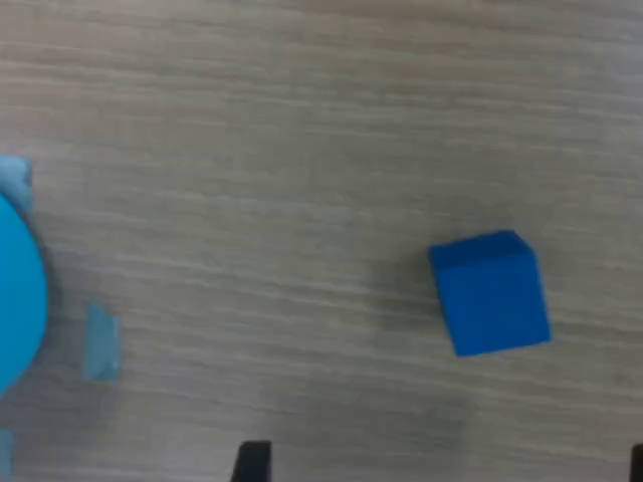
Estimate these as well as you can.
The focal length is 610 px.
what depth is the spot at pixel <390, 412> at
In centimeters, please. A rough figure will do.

The spot at pixel <390, 412> sits about 20 centimeters away.

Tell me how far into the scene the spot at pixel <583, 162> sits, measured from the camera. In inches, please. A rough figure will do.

I'd say 7 inches.

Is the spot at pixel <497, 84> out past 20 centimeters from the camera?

No

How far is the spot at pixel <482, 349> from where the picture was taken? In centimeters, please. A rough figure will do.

About 16 centimeters from the camera.

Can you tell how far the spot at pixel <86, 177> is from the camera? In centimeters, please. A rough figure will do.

Somewhere near 18 centimeters.

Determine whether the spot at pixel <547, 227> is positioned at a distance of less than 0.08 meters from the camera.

No

